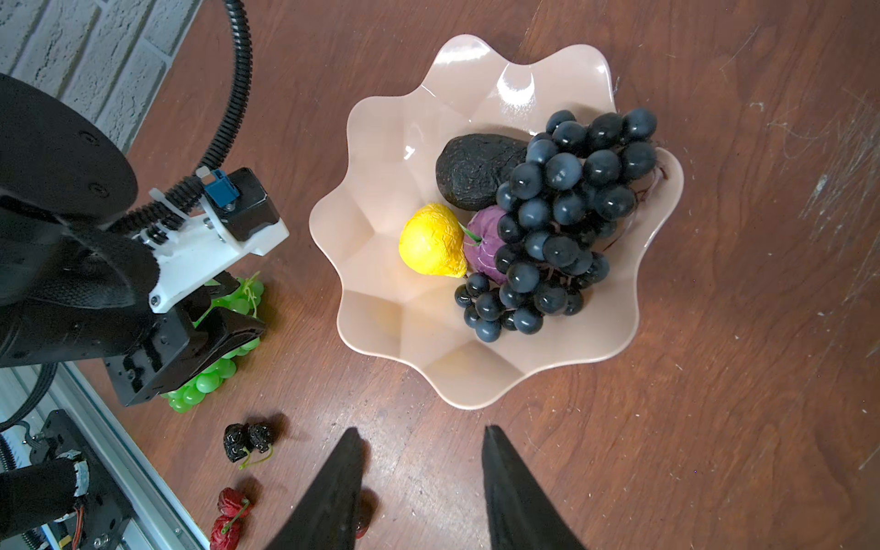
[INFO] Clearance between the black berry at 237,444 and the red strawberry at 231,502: 2.3 cm
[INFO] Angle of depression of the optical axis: 72°
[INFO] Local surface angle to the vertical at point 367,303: 39°
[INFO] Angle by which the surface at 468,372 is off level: 49°
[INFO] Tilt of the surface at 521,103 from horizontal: 40°
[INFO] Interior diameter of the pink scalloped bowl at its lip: 23.8 cm
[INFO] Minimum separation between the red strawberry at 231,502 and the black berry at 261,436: 4.4 cm
